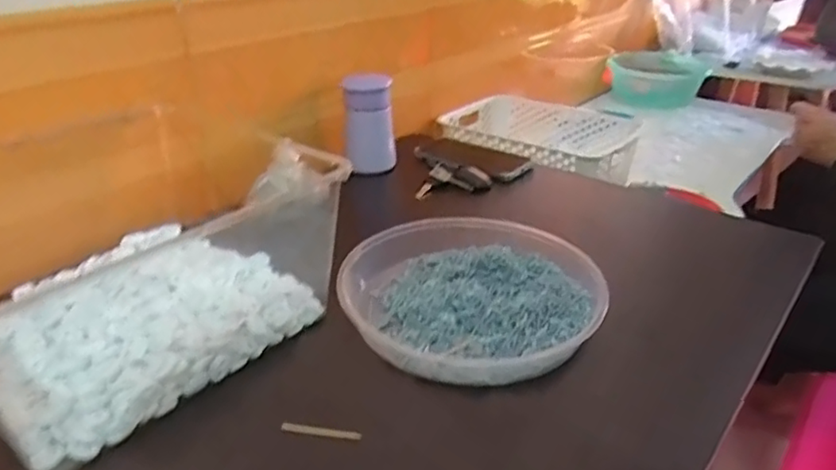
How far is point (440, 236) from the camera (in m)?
0.54
